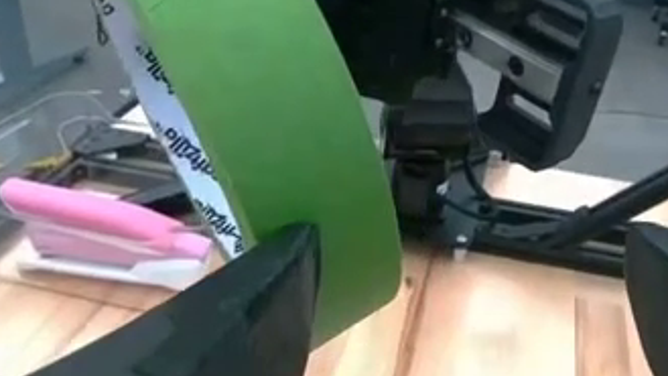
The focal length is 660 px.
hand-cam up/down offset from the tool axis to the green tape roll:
up by 0.034 metres
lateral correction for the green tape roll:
left
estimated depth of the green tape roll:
0.100 metres
